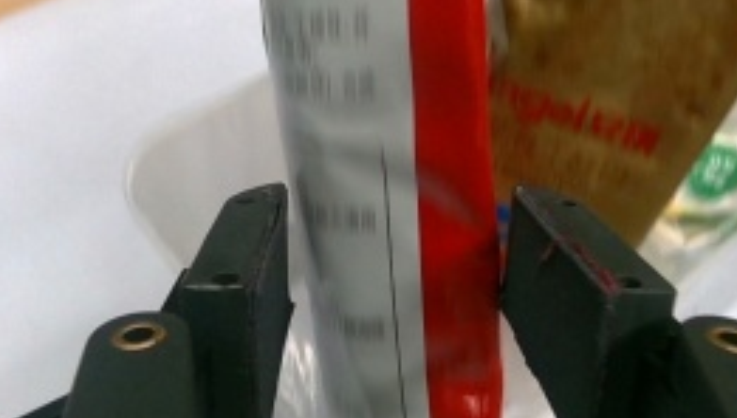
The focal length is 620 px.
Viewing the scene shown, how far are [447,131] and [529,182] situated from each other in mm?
132

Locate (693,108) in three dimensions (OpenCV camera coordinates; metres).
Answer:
(0.096, -0.030, 0.185)

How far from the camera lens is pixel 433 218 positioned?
0.094 metres

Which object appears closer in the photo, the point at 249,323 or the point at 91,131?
the point at 249,323

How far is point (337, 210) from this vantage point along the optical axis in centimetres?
9.4

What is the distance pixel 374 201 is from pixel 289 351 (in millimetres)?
170

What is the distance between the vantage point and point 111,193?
27.8 centimetres

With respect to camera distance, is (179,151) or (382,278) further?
(179,151)

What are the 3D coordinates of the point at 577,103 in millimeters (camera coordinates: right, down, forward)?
(66, -34, 196)

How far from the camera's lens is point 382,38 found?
8.6cm

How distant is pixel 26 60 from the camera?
1.012ft

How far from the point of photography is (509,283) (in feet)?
0.338

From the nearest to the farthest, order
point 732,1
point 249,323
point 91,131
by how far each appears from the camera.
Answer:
point 249,323
point 732,1
point 91,131

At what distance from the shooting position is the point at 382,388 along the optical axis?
104 mm

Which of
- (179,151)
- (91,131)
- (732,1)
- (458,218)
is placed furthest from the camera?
(91,131)

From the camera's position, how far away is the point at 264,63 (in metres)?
0.329

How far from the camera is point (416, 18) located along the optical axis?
3.36 inches

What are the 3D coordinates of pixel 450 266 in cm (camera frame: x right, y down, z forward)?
(1.3, 0.9, 9.6)

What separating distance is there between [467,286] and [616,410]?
0.092 feet

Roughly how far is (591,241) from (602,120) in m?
0.123

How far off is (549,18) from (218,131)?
11.2 cm

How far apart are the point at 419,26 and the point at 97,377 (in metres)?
0.060
